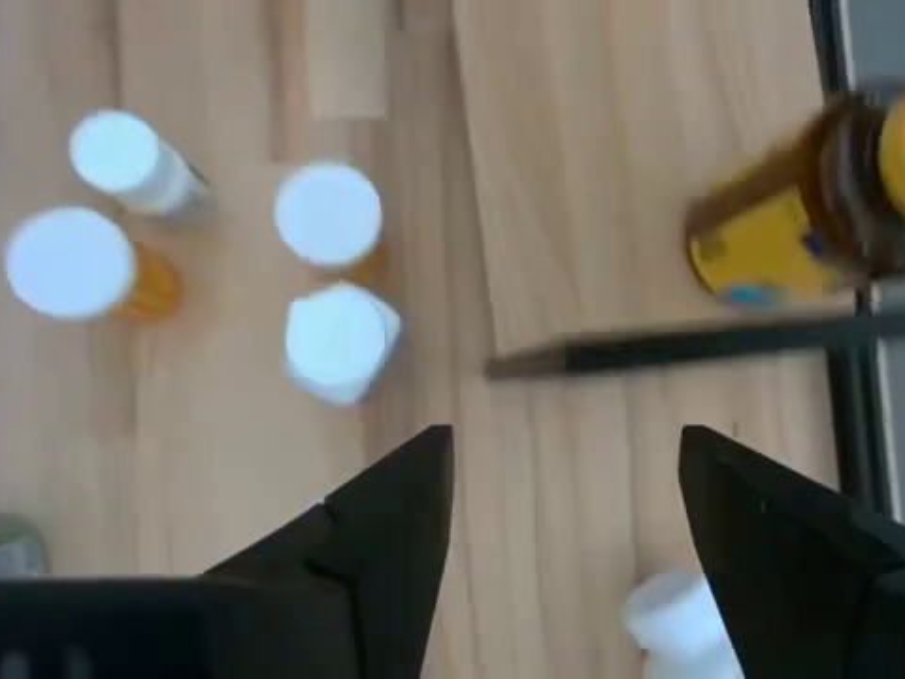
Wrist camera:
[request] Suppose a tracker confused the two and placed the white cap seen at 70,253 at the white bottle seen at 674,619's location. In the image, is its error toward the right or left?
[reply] Right
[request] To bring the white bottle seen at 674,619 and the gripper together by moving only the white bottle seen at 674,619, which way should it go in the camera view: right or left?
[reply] Left
